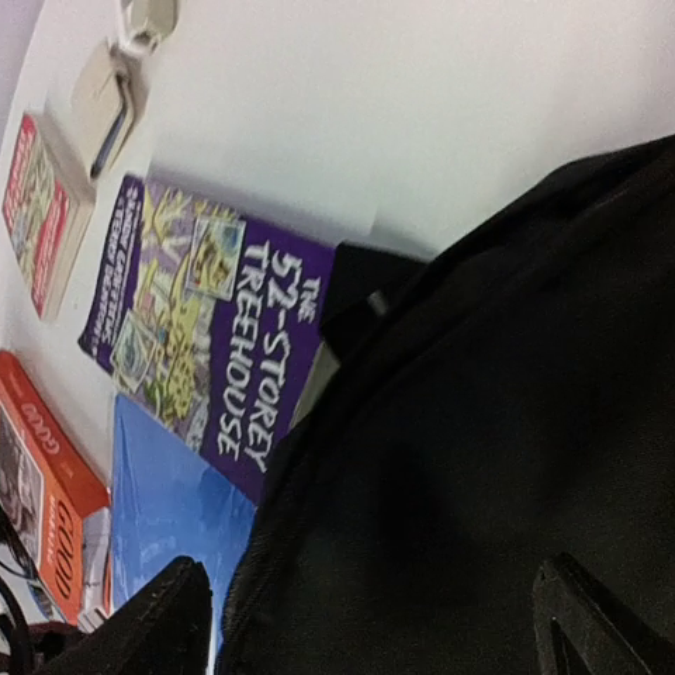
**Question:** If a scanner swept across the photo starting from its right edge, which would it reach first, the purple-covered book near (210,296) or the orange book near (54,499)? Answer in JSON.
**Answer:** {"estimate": "the purple-covered book"}

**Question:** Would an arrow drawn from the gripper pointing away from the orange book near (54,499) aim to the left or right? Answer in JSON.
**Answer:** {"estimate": "right"}

